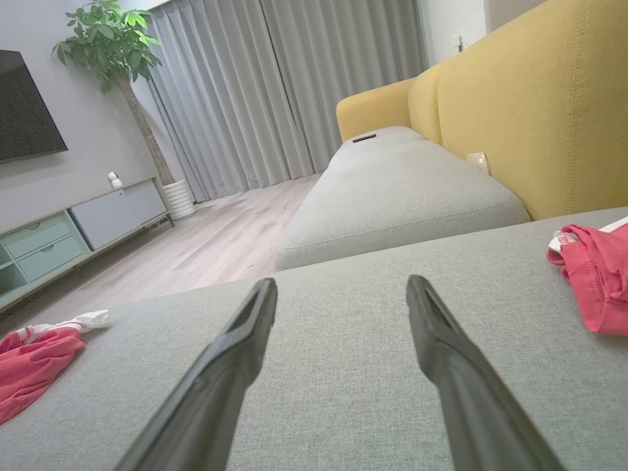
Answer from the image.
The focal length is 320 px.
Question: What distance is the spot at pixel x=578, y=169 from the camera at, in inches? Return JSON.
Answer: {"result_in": 20.2}

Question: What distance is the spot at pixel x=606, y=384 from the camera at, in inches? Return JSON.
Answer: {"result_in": 6.9}

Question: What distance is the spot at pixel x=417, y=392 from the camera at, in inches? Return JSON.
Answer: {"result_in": 8.3}

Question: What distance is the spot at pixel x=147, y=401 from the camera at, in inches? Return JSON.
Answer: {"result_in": 11.4}

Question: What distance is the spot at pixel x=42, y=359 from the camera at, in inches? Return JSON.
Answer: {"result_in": 14.8}

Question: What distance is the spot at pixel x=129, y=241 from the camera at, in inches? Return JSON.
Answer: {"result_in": 123.9}

